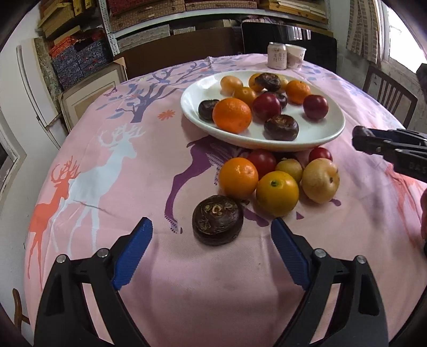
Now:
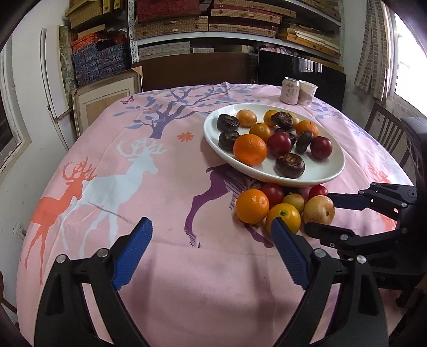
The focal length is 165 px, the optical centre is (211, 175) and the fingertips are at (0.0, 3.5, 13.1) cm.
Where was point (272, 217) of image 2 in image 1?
[262, 189]
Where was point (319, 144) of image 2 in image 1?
[312, 102]
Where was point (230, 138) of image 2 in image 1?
[209, 107]
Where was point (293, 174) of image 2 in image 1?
[285, 136]
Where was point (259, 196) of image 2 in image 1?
[243, 165]
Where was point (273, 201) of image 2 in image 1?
[263, 170]
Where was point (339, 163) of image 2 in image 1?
[338, 122]
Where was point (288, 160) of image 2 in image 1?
[278, 122]
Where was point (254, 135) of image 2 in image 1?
[234, 99]
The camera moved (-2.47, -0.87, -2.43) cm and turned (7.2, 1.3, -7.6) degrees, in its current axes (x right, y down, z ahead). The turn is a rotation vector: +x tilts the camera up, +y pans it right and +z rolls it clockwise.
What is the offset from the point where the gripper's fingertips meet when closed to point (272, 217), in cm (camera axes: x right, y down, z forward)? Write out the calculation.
Match in image 1: (262, 189)
Lens distortion: too large to triangulate
Estimated depth: about 14.6 cm
Right of the camera: about 5.8 cm
Down from the camera: about 4.0 cm
From the fingertips = (right, down, depth) - fingertips = (5.8, 4.0, 14.6) - (0.0, 3.5, 13.1) = (5.8, 0.5, 1.5) cm
If I closed now, would that point be between the fingertips? no
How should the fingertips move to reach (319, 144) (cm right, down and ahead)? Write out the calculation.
Match in image 1: (312, 102)
Lens distortion: too large to triangulate
Estimated depth: about 22.6 cm
Right of the camera: about 17.8 cm
Down from the camera: about -5.2 cm
From the fingertips = (right, down, depth) - fingertips = (17.8, -5.2, 22.6) - (0.0, 3.5, 13.1) = (17.8, -8.7, 9.5) cm
If I closed now, would that point be between the fingertips? no
